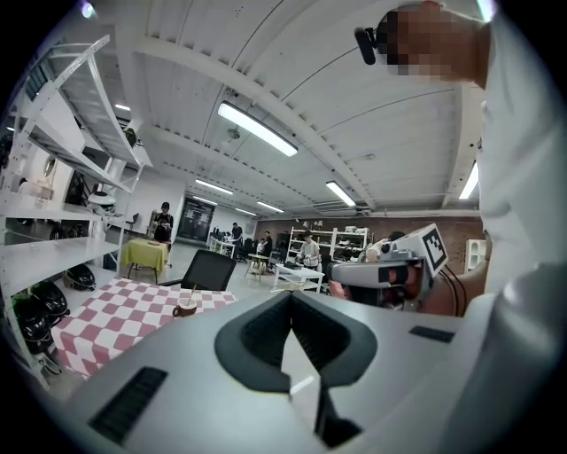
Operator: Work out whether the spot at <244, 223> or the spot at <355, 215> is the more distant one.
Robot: spot at <244, 223>
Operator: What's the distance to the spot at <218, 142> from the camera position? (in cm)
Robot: 232
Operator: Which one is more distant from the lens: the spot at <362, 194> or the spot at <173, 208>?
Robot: spot at <173, 208>
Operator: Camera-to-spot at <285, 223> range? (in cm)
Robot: 512
